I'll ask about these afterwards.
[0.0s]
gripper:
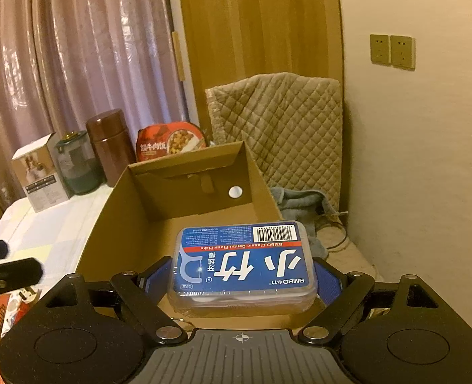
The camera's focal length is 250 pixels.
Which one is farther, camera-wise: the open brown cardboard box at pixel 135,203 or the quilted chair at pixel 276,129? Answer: the quilted chair
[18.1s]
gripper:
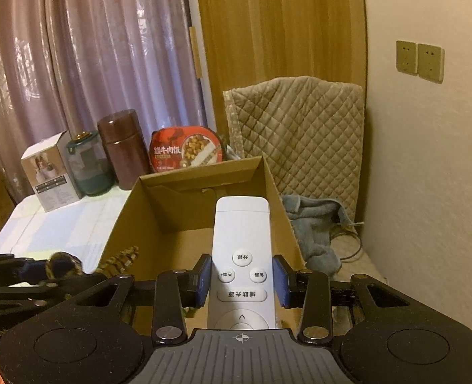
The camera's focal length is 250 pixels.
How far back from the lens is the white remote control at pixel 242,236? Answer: 0.150 m
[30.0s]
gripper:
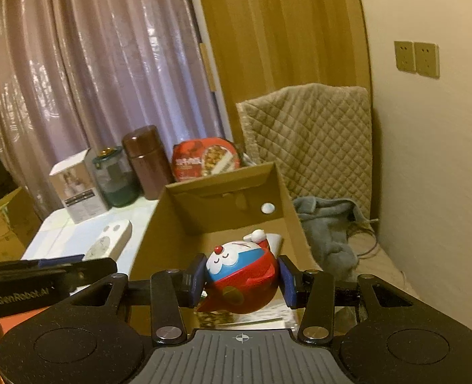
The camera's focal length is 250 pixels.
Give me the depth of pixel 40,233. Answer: 0.682 m
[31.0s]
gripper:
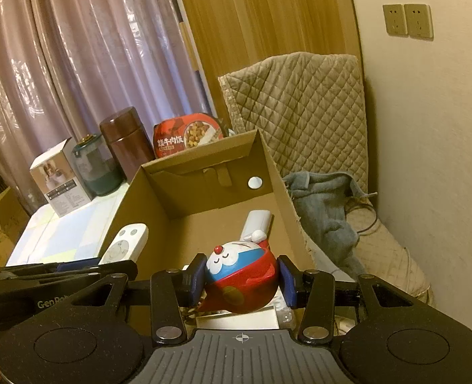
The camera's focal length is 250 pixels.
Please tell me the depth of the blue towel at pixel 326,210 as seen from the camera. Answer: 0.731 m
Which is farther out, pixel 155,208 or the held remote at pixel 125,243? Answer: pixel 155,208
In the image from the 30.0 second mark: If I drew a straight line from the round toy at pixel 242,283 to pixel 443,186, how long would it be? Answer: 0.678 m
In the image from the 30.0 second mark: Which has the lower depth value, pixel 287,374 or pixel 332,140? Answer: pixel 287,374
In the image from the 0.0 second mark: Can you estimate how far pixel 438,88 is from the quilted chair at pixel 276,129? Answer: 0.468 m
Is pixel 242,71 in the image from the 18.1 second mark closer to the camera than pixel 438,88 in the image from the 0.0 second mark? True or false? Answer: false
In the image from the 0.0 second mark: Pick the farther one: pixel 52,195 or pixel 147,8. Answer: pixel 147,8
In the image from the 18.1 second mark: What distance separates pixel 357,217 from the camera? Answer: 0.931 m
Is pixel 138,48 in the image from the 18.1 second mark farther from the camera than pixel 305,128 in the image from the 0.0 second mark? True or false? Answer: true
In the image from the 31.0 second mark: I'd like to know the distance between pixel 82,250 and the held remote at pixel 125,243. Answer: 0.380 m
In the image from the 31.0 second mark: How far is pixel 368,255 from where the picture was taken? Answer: 0.636 m
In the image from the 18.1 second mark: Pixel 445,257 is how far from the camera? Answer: 0.477 m
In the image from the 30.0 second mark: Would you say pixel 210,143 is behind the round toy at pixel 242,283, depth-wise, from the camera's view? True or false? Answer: true
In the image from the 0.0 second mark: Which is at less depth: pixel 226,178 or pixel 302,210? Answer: pixel 226,178
